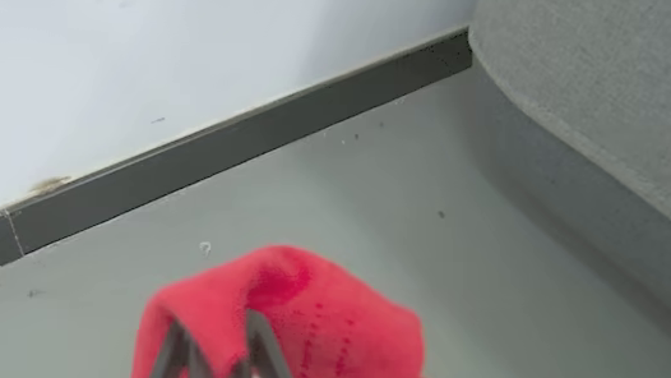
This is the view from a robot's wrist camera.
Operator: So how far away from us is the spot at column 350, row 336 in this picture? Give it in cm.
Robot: around 10.8cm
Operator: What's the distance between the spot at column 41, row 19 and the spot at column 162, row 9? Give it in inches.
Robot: around 3.0in
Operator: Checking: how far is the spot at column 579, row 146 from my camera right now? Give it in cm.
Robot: around 38.4cm
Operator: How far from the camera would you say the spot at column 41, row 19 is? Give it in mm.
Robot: around 334mm
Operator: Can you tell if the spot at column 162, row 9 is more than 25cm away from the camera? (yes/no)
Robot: yes
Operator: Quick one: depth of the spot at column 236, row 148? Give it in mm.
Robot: around 512mm
